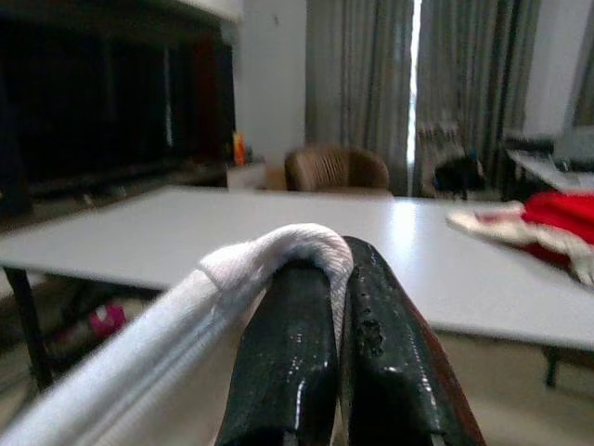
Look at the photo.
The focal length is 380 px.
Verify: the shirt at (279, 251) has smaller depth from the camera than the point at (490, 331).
Yes
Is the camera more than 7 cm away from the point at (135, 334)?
Yes
